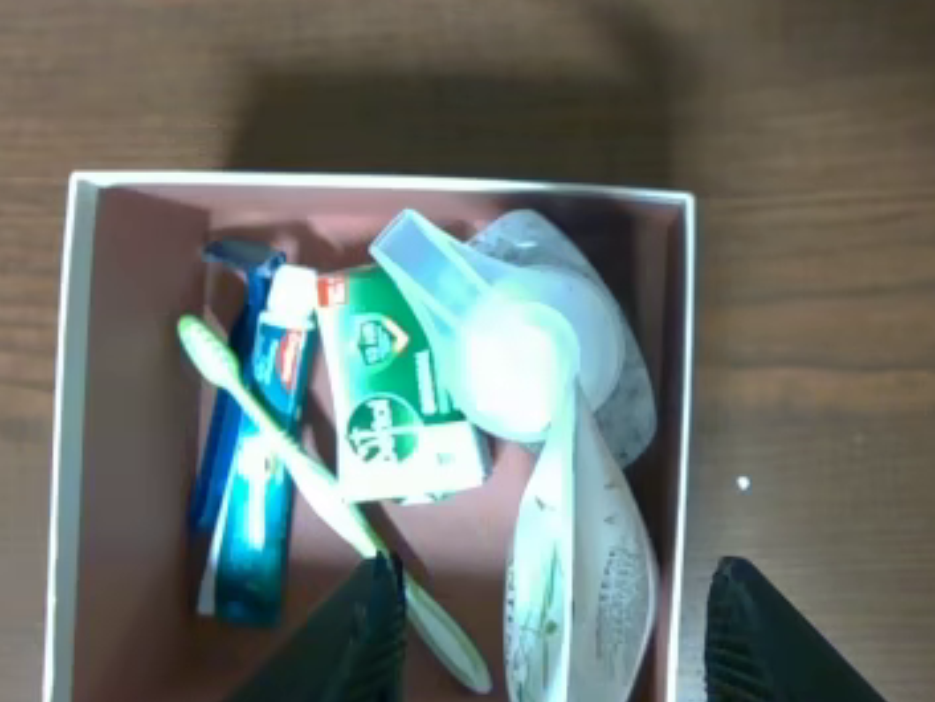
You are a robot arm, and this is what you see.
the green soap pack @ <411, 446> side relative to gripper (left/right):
Left.
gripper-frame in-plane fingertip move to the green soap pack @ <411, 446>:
Left by 53 mm and down by 105 mm.
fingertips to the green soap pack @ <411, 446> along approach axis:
195 mm.
